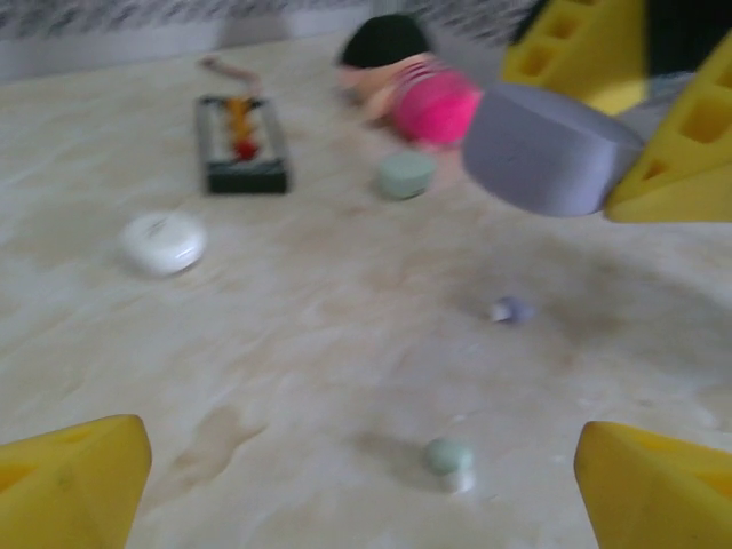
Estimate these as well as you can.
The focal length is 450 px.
> depth of the spot at pixel (x=419, y=509)
(in cm) Answer in a sentence.
The camera is 20.8 centimeters from the spot at pixel (x=419, y=509).
> distance from camera to the mint earbud at (x=450, y=460) in cm? Tell me briefly.
Roughly 21.5 centimeters from the viewpoint.
> The doll at (x=418, y=92) closer than the lavender earbud at (x=509, y=308)?
no
> How far is the spot at pixel (x=363, y=456) from me, looking through this camera in cm? Tell me briefly.
Around 22.2 centimeters.
> How far do you reckon the spot at pixel (x=419, y=509) is from the mint earbud at (x=450, y=460) in cm? Tell me briefly.
2.7 centimeters or so.
> I want to know how far the lavender earbud at (x=509, y=308) is from the spot at pixel (x=141, y=261). (in cm) Tell me briefly.
Best guess: 23.8 centimeters.
> The spot at pixel (x=730, y=375) is how far from the camera in cm? Tell me briefly.
About 30.7 centimeters.
> From this vantage point, how far off is the spot at pixel (x=627, y=28) in cm? Tell me briefly.
Maybe 14.2 centimeters.
